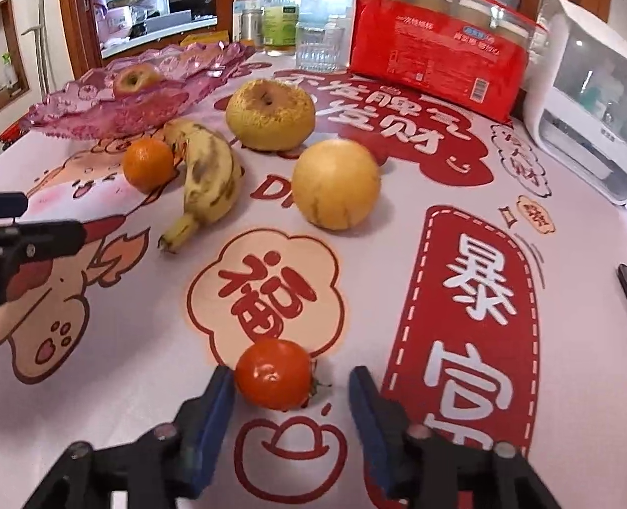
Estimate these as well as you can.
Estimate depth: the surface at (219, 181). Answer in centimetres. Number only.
16.8

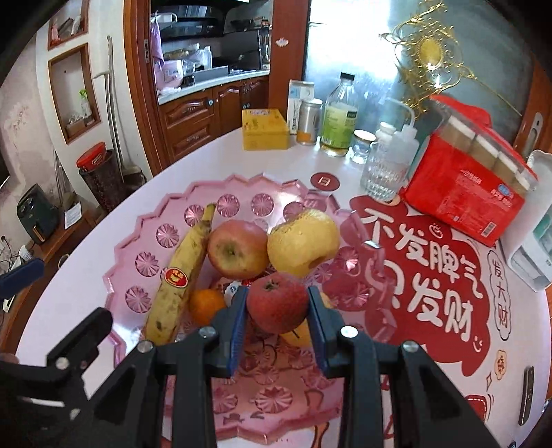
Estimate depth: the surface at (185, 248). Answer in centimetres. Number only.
19.9

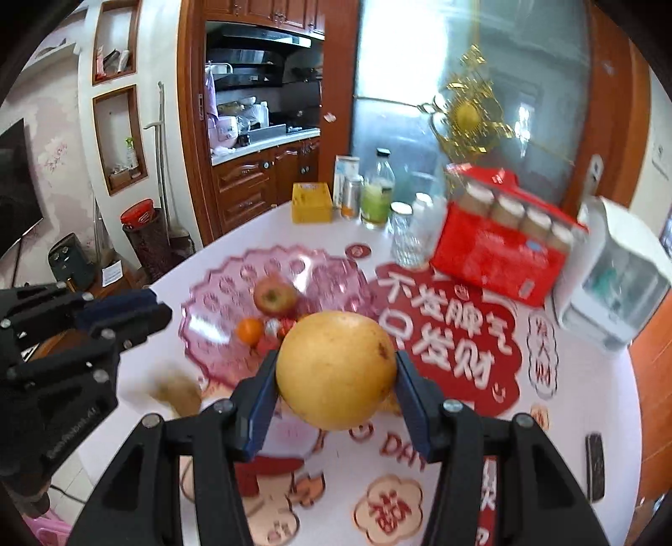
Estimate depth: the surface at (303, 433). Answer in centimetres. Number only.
27.2

